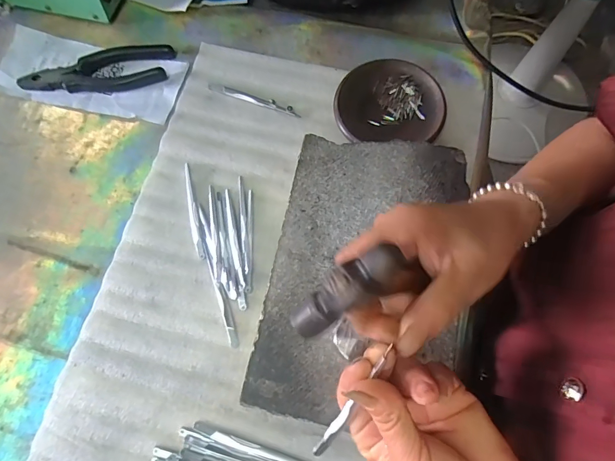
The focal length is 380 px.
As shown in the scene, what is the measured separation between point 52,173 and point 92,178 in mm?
44

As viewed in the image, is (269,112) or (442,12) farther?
(442,12)

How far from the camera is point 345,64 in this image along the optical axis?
43.6 cm

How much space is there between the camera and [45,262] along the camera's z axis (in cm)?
36.8

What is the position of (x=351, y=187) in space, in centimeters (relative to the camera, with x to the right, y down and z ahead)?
(3.8, -3.7, 32.8)

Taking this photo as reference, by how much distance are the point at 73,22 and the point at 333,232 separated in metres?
0.42

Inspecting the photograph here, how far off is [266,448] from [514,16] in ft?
4.23

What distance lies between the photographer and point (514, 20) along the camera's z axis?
1.11 meters

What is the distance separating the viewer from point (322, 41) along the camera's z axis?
0.45 metres

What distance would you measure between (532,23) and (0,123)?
129.5 cm

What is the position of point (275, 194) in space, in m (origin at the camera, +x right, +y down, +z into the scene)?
(-0.032, -0.036, 0.387)

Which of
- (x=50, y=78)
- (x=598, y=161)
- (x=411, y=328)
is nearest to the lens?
(x=411, y=328)

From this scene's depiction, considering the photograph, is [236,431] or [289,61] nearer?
[236,431]

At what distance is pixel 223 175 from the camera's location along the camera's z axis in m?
0.39

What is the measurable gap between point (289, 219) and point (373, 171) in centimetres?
8.6

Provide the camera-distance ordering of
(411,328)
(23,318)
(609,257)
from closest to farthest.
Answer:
(411,328) → (609,257) → (23,318)

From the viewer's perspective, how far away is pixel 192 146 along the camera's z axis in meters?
0.40

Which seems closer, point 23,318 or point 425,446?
point 425,446

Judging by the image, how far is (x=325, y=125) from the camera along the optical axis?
40.9cm

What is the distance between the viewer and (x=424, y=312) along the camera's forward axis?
19.4cm

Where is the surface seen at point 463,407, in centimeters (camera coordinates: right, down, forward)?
(9.5, 10.8, 23.3)

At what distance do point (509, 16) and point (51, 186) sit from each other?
1.25 metres

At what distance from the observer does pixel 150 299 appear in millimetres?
353
